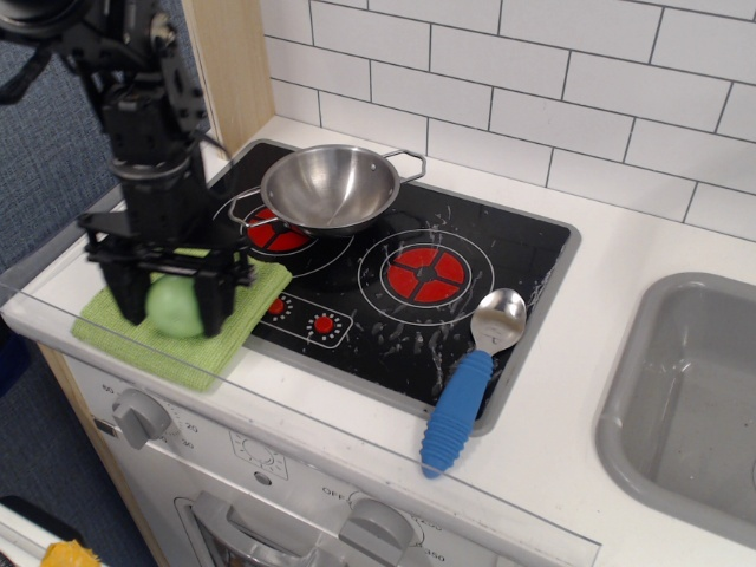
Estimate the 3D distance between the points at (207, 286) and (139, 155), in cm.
8.0
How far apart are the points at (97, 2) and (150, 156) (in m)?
0.113
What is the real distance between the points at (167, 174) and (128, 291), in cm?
9.1
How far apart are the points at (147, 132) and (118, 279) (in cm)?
9.9
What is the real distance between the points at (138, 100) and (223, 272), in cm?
10.3
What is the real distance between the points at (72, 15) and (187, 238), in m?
0.159
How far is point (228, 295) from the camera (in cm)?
43.3
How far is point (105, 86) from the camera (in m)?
0.361
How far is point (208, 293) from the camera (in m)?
0.403
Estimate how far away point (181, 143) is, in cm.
38.1
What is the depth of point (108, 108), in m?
0.347
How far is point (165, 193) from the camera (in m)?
0.372
